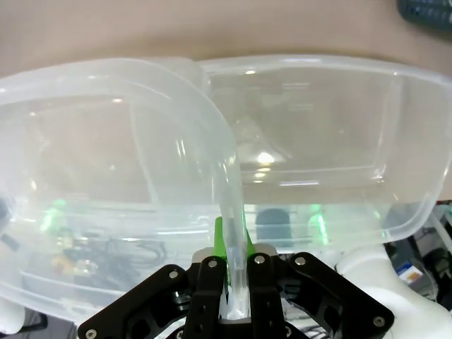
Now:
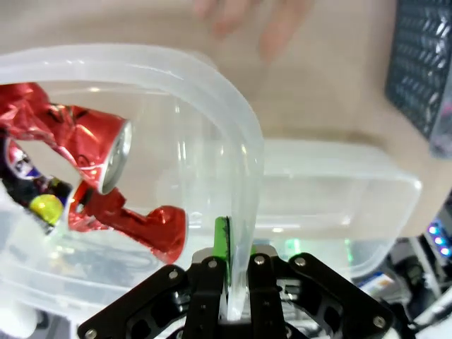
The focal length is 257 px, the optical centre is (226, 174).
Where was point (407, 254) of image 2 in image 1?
[434, 246]
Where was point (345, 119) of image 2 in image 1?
[360, 37]
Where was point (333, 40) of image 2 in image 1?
out of view
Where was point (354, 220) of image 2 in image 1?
[387, 174]
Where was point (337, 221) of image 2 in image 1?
[367, 175]
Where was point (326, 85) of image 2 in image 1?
out of view
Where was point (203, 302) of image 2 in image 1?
on the gripper
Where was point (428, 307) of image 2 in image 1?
out of view
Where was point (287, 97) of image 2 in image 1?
[290, 12]
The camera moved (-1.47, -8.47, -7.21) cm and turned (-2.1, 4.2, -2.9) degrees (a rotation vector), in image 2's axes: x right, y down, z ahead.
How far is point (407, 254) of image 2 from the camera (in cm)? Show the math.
In image 1: (434, 246)
Lens distortion: too large to triangulate
Estimated depth ≈ 187.4 cm
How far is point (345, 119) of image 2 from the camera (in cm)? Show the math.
In image 1: (360, 37)
Lens distortion: too large to triangulate
Estimated depth ≈ 31.5 cm
